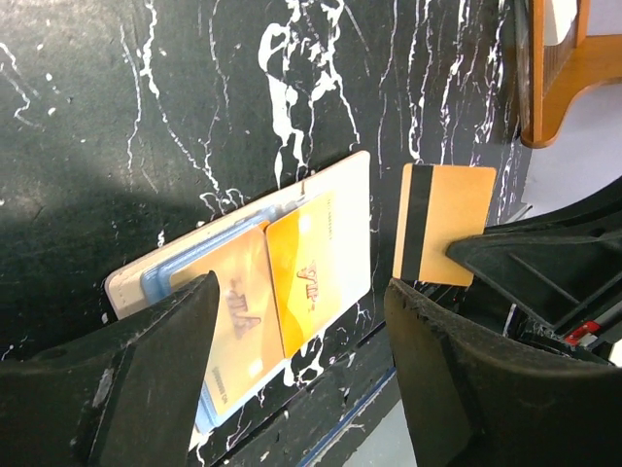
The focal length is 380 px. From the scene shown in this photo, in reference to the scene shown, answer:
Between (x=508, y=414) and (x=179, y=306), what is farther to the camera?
(x=179, y=306)

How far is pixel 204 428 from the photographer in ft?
0.598

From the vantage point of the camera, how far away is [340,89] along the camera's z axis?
202mm

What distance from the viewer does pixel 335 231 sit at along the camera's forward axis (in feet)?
0.721

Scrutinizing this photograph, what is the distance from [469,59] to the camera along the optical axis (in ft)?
1.037

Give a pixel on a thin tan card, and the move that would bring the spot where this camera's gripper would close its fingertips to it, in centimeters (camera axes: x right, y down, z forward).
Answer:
[442,224], offset (9.0, -2.7, 9.4)

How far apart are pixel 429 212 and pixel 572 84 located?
40.6 centimetres

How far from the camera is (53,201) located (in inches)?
4.57

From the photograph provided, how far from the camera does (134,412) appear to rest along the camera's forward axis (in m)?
0.079

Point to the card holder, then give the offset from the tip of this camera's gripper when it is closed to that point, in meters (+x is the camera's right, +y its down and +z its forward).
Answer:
[340,195], offset (0.022, -0.042, 0.065)

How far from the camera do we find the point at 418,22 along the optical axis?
0.795 feet

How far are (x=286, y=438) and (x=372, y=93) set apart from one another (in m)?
0.232

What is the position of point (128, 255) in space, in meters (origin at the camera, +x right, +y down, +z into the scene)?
(-0.064, 0.007, 0.139)

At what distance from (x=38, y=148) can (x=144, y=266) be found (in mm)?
52

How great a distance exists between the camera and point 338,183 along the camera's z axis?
0.211 meters

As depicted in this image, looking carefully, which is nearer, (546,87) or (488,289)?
(488,289)

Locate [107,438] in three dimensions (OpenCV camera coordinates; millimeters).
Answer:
(-36, 37, 68)

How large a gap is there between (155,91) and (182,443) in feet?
0.368
